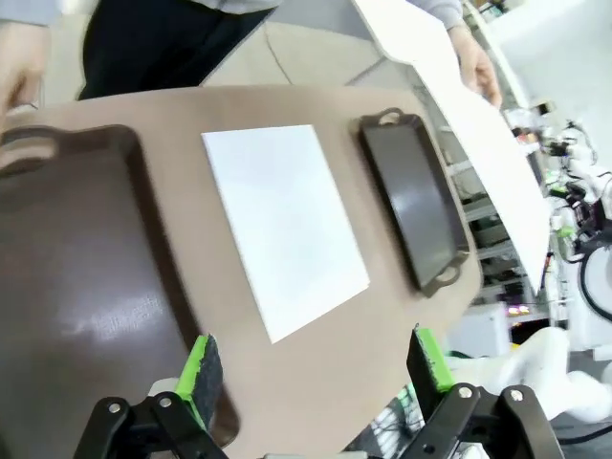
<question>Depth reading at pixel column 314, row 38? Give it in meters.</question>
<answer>around 2.23m</answer>
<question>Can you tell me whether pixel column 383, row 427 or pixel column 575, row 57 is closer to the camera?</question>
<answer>pixel column 383, row 427</answer>
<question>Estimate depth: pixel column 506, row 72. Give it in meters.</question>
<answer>around 2.64m</answer>
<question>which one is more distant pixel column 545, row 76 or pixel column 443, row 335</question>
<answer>pixel column 545, row 76</answer>
